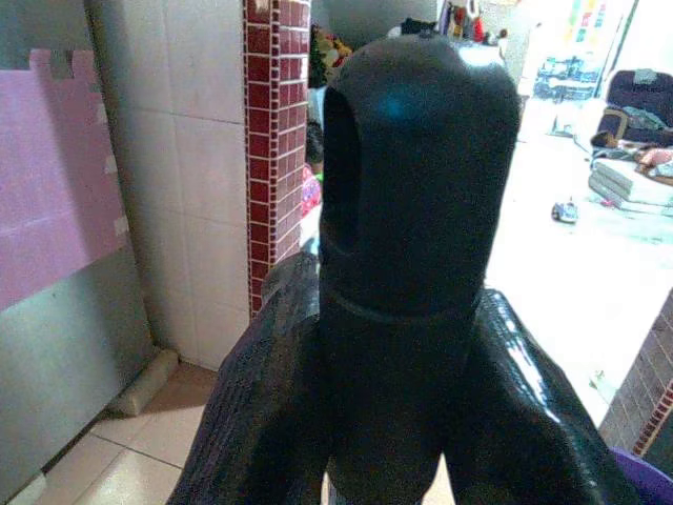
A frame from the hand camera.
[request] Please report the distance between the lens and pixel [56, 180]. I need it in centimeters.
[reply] 80.2 cm
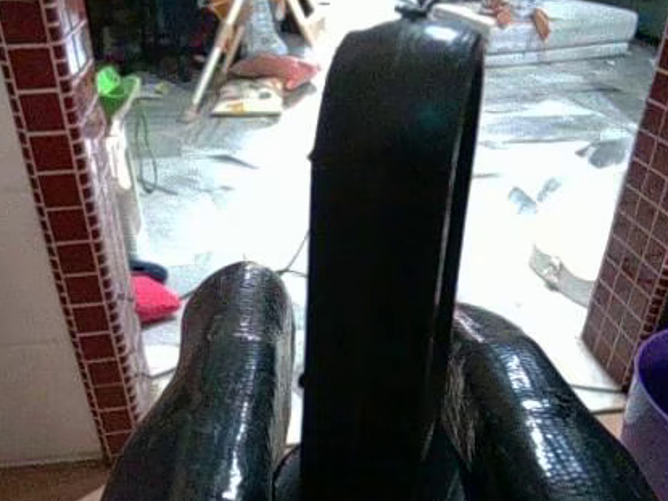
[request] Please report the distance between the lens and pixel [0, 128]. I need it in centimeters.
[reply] 79.4 cm
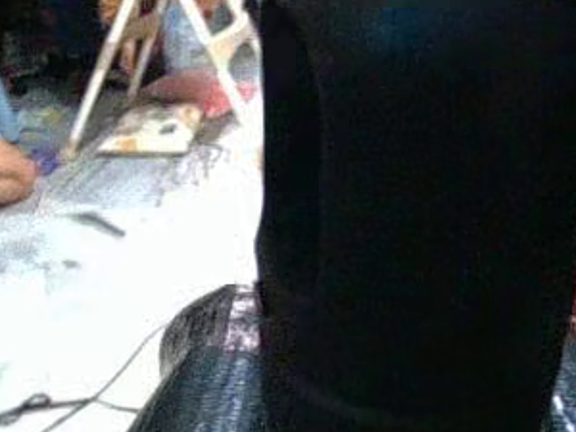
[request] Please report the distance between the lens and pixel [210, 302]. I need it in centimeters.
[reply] 8.4 cm
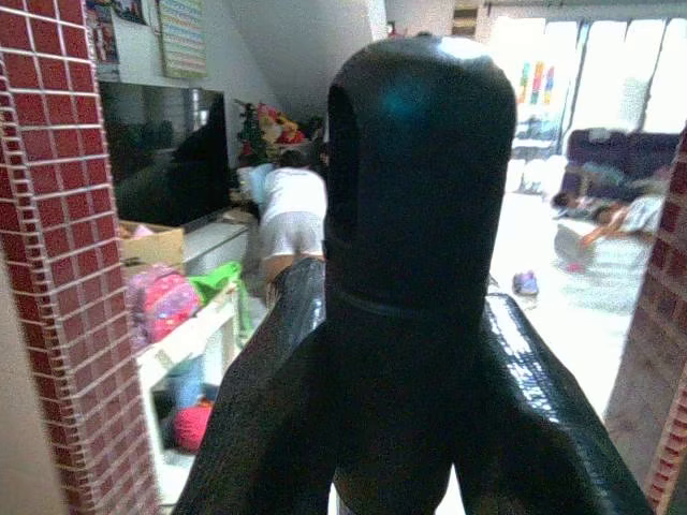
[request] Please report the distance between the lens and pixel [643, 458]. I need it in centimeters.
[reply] 59.0 cm
